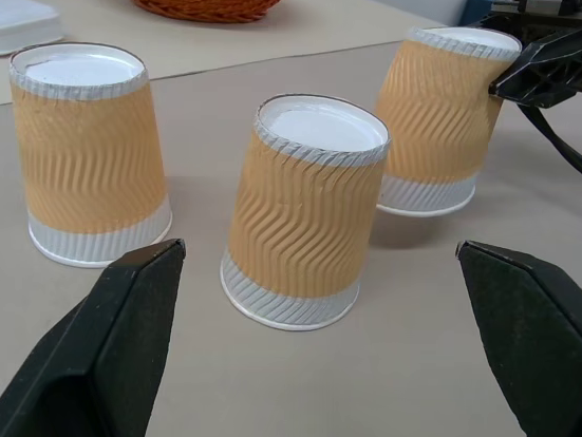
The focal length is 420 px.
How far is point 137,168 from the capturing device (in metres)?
0.192

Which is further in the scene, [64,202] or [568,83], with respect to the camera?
[568,83]

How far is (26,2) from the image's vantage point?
16.18 inches

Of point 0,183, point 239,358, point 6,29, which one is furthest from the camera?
point 6,29

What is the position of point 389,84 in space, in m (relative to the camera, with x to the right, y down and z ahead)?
(0.051, -0.069, 0.218)

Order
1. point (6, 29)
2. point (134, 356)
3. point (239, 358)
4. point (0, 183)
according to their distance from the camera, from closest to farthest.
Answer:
point (134, 356) < point (239, 358) < point (0, 183) < point (6, 29)

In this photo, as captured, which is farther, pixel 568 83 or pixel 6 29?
pixel 6 29

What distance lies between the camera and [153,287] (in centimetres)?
8.0

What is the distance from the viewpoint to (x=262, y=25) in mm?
568

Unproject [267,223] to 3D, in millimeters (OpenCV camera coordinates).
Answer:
(-9, 2, 167)

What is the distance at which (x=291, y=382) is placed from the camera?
170 millimetres

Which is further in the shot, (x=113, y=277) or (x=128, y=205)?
(x=128, y=205)

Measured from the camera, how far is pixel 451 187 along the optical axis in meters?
0.227

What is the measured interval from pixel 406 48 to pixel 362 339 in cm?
14.5

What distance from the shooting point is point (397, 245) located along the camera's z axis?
0.251m

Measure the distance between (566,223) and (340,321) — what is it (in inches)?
8.00

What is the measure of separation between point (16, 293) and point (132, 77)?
4.33 inches

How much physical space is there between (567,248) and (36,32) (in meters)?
0.478

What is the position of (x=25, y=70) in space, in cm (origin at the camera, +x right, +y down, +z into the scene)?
(-10.8, -6.1, 16.8)

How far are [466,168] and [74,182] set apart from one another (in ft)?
0.635

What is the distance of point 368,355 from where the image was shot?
0.187 meters

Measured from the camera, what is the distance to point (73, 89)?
16.1 cm

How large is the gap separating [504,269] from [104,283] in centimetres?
7.5
